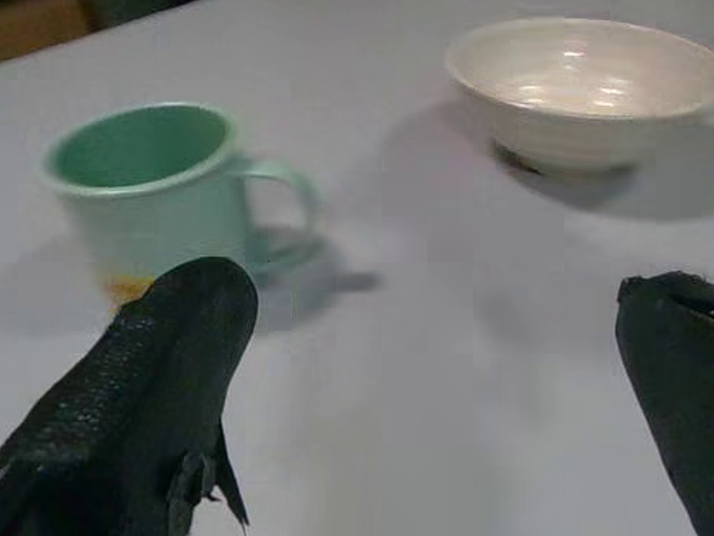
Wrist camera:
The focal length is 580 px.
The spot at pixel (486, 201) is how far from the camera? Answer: 32.0 cm.
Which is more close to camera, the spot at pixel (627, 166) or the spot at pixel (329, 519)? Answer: The spot at pixel (329, 519).
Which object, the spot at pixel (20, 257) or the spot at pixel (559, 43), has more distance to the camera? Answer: The spot at pixel (559, 43).
